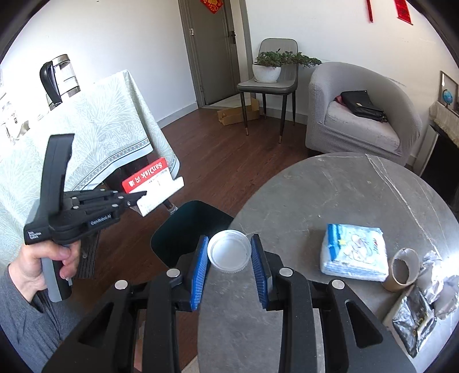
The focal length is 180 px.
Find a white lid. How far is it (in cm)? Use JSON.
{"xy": [228, 249], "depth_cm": 10.8}
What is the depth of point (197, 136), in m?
1.514
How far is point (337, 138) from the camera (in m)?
0.811
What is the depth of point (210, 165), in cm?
116.1
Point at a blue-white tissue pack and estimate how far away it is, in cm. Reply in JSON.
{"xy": [352, 250], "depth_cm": 12.7}
